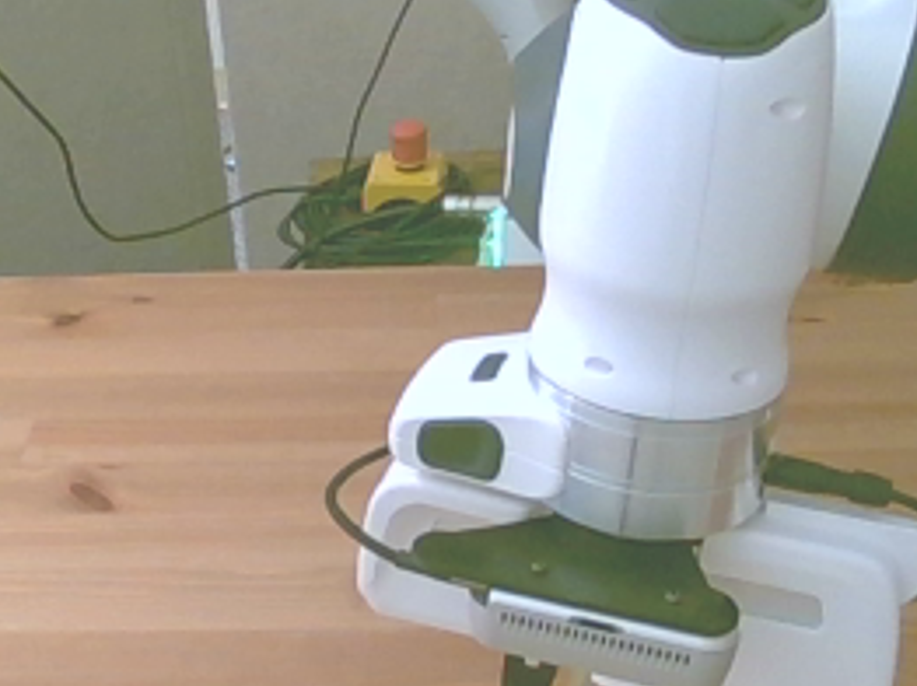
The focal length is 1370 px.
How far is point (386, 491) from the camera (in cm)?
50.2
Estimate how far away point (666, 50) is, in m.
0.388
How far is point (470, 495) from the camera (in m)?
0.486
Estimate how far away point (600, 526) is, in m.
0.456
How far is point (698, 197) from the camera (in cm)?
39.6
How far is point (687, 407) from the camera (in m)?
0.429
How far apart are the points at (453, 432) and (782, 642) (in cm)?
13.8
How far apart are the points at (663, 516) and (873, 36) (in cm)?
18.7
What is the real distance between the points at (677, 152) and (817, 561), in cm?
15.8
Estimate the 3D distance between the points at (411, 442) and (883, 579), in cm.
16.5
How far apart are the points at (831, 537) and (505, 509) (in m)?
0.110
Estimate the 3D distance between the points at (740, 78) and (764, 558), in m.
0.171
